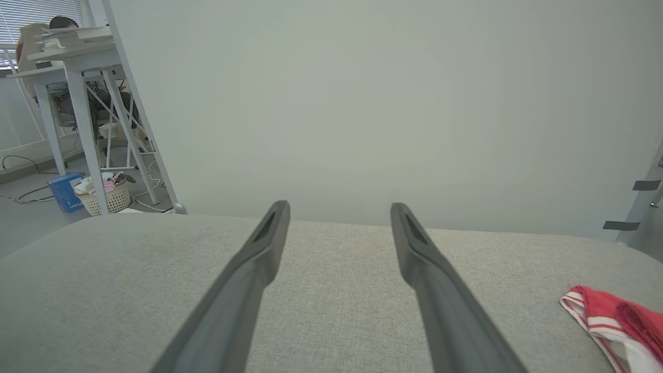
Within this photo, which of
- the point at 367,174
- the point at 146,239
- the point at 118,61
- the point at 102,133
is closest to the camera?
the point at 146,239

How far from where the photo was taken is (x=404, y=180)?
1.920 feet

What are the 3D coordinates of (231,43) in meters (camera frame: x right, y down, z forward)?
(-0.220, -0.322, 0.569)

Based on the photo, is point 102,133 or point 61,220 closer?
point 61,220

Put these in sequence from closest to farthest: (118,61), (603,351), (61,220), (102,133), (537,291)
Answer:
(603,351) < (537,291) < (118,61) < (61,220) < (102,133)

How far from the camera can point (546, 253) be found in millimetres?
344

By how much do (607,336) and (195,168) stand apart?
87.4 centimetres

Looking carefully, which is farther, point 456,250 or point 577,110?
point 577,110

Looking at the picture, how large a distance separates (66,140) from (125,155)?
658 millimetres

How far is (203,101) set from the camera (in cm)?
65.7

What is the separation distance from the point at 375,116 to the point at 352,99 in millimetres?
60

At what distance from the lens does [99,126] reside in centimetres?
220.9

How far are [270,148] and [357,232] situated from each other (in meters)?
0.35

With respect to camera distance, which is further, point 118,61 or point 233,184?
point 118,61

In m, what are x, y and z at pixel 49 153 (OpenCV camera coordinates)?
(-2.771, -0.321, 2.411)

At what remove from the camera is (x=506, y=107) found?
0.47 m

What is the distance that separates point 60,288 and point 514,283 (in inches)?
23.16

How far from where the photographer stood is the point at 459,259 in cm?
34.1

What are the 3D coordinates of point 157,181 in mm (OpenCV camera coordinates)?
(-1256, -31, 1849)

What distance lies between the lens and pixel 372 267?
1.090ft

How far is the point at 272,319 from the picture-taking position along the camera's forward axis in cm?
26.6

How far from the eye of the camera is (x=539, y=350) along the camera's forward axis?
0.22 metres

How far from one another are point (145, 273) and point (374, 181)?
0.47 metres
